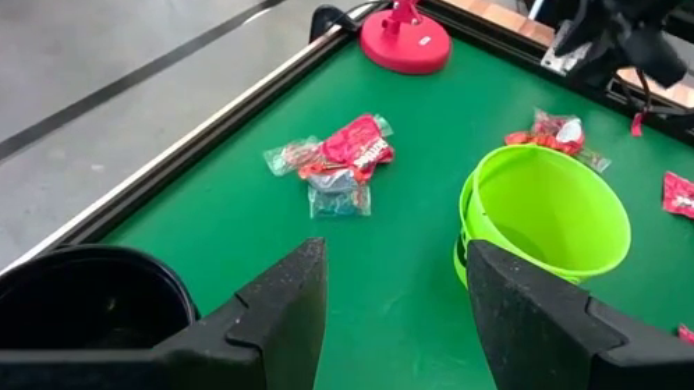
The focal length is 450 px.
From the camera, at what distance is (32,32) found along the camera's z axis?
192.3cm

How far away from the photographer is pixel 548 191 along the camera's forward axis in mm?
470

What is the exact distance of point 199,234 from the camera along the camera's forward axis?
471 mm

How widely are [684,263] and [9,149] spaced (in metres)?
1.857

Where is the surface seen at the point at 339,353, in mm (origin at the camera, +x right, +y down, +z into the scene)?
(-7, 143, 414)

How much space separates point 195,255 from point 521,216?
0.349 metres

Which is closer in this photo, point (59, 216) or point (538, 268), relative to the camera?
point (538, 268)

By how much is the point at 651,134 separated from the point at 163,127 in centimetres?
152.9

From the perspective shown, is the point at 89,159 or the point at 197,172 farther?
the point at 89,159

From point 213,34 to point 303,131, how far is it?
1.743 metres

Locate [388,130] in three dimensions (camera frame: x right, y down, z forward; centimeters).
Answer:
(5.4, -8.6, 59.4)

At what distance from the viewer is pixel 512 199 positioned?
0.488 metres

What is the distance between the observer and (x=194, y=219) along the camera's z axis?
481 millimetres

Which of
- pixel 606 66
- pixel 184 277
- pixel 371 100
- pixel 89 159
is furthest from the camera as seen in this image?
pixel 89 159

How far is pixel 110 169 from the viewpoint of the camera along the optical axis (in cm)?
152.7

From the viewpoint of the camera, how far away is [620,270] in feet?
1.678

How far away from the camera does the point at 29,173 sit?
4.867 ft

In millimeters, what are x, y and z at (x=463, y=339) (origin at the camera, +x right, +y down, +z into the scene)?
(112, 139, 436)

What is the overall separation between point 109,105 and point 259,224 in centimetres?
152.0

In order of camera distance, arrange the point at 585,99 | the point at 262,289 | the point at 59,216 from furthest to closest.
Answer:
the point at 59,216, the point at 585,99, the point at 262,289

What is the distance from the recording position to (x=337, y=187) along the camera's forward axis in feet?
1.663

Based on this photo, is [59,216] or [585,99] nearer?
[585,99]

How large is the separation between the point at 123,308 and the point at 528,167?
15.64 inches
